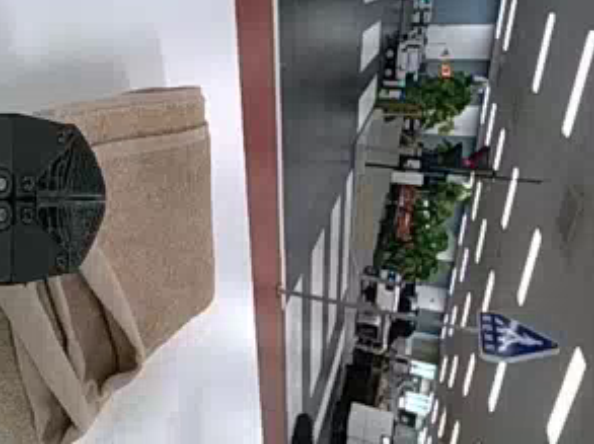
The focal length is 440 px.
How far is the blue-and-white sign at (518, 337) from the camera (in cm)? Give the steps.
Actual size ≈ 44.8 cm
Edges: (479, 337), (546, 337)
Size in the image = 546 - 479 = 67 px
Depth = focal length × actual size / size in the image = 440 × 44.8 / 67 = 294.2 cm
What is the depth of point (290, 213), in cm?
403.7
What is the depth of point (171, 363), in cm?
47.2
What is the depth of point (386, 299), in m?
8.49
